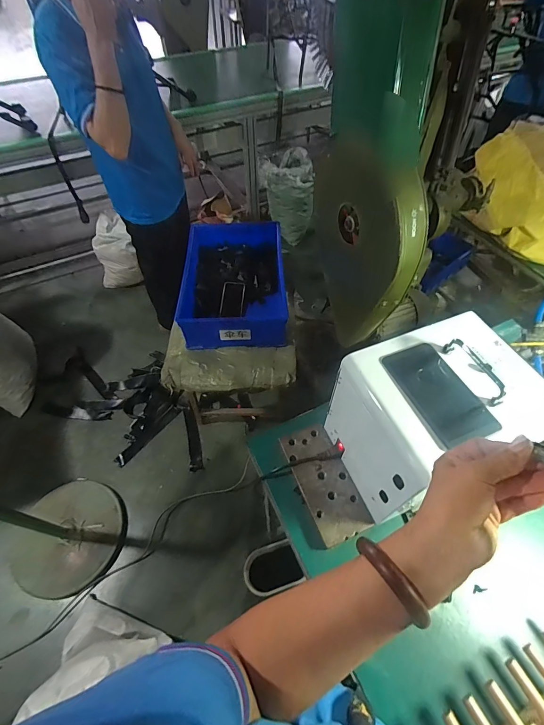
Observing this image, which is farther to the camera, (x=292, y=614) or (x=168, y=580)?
(x=168, y=580)

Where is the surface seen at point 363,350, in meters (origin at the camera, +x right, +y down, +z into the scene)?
(0.145, -0.018, 0.532)

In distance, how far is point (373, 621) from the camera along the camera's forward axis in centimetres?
27.4

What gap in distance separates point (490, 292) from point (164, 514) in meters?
2.379

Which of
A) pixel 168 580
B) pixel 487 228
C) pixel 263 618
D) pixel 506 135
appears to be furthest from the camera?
pixel 168 580

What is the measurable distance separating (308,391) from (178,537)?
35.07 inches

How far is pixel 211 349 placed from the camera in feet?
3.794

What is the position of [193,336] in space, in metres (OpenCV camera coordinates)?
(-0.261, -0.086, 1.114)

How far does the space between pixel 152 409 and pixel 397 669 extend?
4.872 ft

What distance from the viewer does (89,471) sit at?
158.1cm

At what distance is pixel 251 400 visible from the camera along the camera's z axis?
1682 millimetres

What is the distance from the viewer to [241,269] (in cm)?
135.7

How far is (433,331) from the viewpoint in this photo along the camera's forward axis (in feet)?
1.826

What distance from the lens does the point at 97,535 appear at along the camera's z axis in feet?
4.562

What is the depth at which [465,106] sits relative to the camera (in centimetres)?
79.7

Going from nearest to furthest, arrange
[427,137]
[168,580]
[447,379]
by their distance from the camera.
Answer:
[447,379] → [427,137] → [168,580]

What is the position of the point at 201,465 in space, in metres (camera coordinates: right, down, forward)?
(-0.327, 0.475, 1.564)

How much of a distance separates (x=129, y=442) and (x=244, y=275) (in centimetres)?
101.2

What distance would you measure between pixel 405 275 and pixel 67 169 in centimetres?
190.8

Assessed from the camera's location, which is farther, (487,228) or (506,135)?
(487,228)

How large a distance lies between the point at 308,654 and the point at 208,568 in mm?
1299

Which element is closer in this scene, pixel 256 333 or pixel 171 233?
pixel 256 333

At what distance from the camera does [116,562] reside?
53.20 inches
